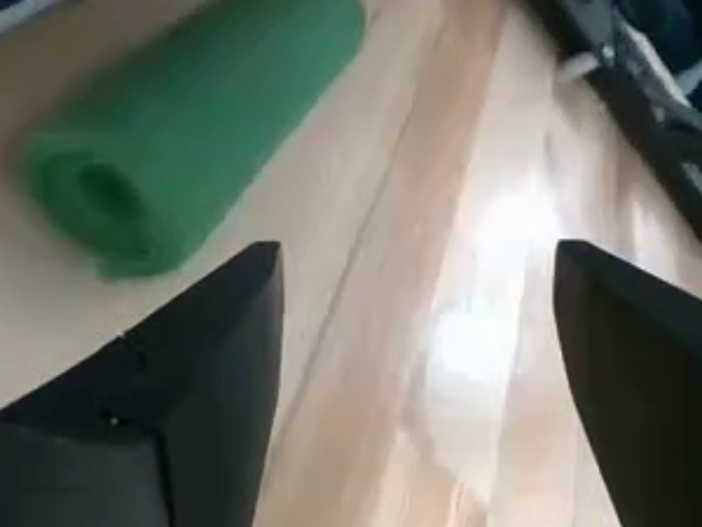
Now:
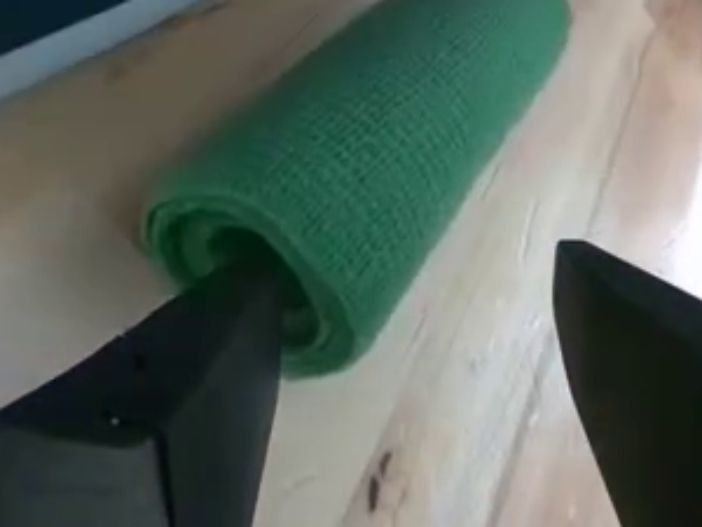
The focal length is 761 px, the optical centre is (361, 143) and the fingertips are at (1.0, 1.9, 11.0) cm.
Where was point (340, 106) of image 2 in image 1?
[179, 82]
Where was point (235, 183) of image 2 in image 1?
[96, 134]
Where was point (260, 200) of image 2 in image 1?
[116, 147]
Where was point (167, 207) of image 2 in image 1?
[41, 150]
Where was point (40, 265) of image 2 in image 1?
out of view
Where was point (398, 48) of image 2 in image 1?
[226, 38]
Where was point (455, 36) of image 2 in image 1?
[270, 31]
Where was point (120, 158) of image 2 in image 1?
[2, 112]
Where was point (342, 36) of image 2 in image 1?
[182, 25]
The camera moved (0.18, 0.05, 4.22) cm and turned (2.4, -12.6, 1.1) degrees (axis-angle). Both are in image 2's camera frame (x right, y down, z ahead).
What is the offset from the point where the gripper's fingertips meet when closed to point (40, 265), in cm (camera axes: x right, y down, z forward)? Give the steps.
Same point in image 1: out of view, so can't triangulate
Depth ≈ 10.4 cm
Right of the camera = (x - centre x) · depth / focal length = (40 - 361) · 10.4 / 761 = -4.4 cm
Down from the camera = (y - centre y) · depth / focal length = (265 - 143) · 10.4 / 761 = 1.7 cm
From the fingertips = (right, down, depth) - fingertips = (-4.4, 1.7, 10.4) - (1.0, 1.9, 11.0) = (-5.4, -0.2, -0.6) cm
Would closing now pinch that exact spot? no
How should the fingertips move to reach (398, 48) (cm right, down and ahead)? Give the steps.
Same point in image 1: (226, 38)
Lens distortion: small
Without the rotation = (226, 38) rotated by (-2.4, 12.6, -1.1) degrees = (393, 73)
Shift in y = 73 - 48 = 25 px
Pixels from centre = 73 - 143 = -70 px
Depth = (focal length · move down - pixels from centre · move ahead) / shift = (761 · 0.05 - (-70) · 4.22) / 25 = (38.05 - (-295.4)) / 25 = 333.45 / 25 = 13.3 cm
Right of the camera = (x - centre x) · depth / focal length = (398 - 361) · 13.3 / 761 = 0.6 cm
Down from the camera = (y - centre y) · depth / focal length = (48 - 143) · 13.3 / 761 = -1.7 cm
From the fingertips = (right, down, depth) - fingertips = (0.6, -1.7, 13.3) - (1.0, 1.9, 11.0) = (-0.4, -3.6, 2.3) cm
Would closing now pinch that exact spot? no
